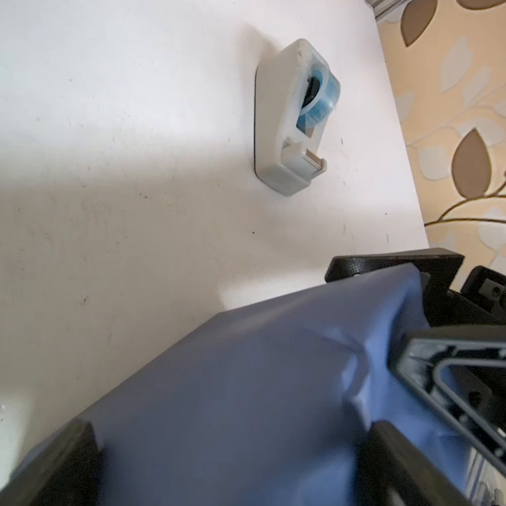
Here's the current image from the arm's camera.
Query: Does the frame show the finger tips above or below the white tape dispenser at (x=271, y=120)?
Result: below
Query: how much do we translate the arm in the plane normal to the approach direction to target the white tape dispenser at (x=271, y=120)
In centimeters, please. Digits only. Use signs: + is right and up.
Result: 3.3, 5.4
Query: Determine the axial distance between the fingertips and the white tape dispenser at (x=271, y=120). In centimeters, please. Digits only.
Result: 23.4
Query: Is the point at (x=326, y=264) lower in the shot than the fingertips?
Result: no
